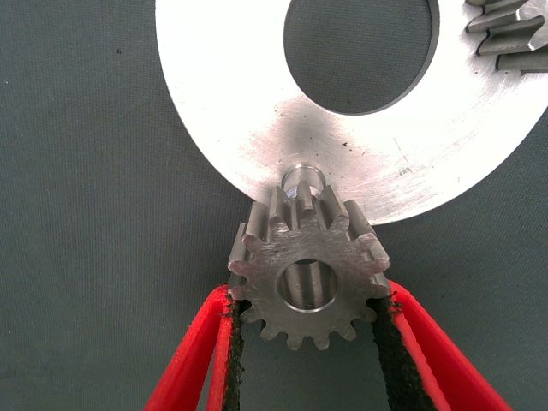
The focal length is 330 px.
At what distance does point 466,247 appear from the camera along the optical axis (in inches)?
5.57

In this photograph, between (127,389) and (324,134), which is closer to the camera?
(324,134)

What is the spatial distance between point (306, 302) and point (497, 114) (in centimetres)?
9.4

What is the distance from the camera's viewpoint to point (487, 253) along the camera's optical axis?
142mm

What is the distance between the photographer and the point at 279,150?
122mm

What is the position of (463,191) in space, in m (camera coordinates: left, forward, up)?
(-0.072, 0.126, 0.008)

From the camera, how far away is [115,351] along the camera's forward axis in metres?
0.17

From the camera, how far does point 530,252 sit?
0.14m

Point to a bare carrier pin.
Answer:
(300, 178)

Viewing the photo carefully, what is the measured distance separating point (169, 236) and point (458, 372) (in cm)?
12.1

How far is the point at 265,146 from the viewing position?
0.401ft

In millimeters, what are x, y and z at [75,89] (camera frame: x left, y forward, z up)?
(78, 126, 47)

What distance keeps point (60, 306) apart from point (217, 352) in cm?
13.9

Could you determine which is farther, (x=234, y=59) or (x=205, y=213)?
(x=205, y=213)

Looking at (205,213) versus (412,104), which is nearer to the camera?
(412,104)

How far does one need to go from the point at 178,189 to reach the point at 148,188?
13 millimetres

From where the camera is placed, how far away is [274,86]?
115 millimetres

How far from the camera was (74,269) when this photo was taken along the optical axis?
0.518ft
